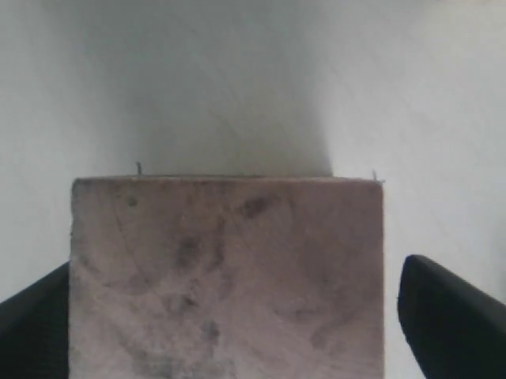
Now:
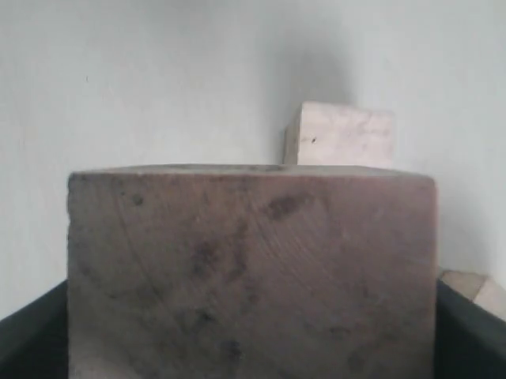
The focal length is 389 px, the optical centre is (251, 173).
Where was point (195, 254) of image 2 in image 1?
moved
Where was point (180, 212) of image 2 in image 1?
moved
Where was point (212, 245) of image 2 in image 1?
moved
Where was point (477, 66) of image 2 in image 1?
out of view
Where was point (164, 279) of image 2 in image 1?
moved
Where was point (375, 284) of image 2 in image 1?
moved
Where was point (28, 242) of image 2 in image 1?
[33, 98]
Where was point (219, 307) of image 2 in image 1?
moved
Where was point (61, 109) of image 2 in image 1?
out of view
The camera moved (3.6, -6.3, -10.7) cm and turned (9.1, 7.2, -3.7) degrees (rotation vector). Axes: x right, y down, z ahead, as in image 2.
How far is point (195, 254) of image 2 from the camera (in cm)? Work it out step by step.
In image 1: it moved, so can't triangulate
Depth by eye: about 6.8 cm
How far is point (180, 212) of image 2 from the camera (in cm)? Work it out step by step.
In image 1: it moved, so can't triangulate
Depth by eye: about 6.8 cm
